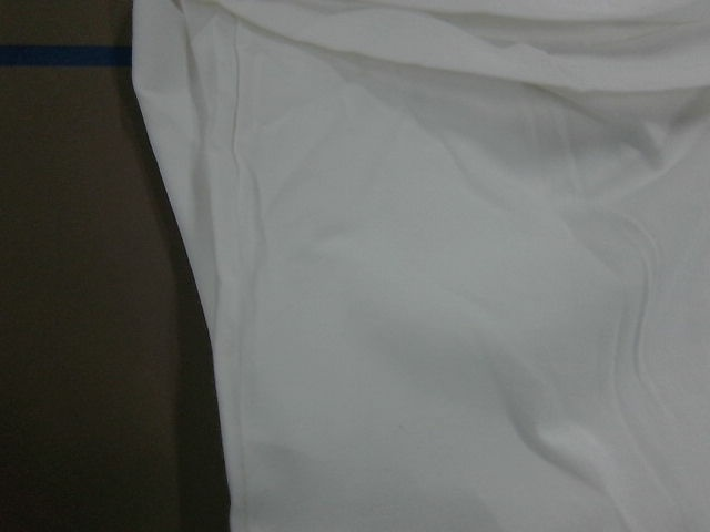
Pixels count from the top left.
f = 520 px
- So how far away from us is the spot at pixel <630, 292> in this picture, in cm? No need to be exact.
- Estimated at 24 centimeters.
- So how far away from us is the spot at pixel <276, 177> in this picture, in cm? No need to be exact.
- Estimated at 22 centimeters.
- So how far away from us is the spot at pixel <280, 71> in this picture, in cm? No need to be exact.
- Estimated at 23 centimeters.
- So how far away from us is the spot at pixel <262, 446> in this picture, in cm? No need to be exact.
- Estimated at 19 centimeters.
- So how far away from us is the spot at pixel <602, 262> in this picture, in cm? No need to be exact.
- Estimated at 25 centimeters.
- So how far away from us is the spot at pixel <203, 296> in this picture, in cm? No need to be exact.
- Estimated at 20 centimeters.
